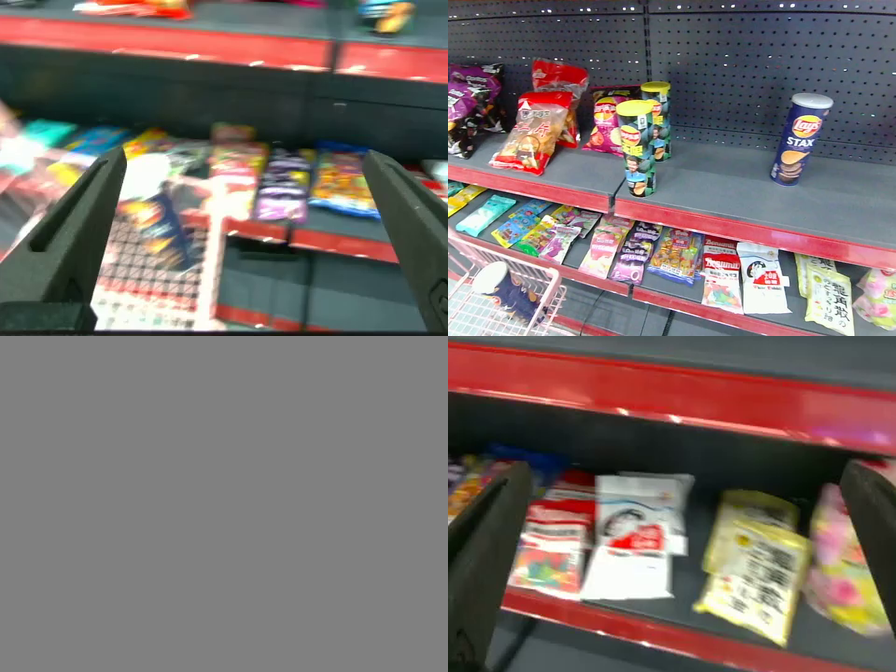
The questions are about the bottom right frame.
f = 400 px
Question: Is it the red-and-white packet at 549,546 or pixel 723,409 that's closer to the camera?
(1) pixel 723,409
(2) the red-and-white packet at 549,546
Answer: (1) pixel 723,409

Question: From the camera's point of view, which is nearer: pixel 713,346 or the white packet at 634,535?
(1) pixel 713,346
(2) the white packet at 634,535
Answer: (1) pixel 713,346

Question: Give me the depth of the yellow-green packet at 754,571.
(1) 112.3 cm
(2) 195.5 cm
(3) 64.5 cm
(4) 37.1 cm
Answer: (3) 64.5 cm

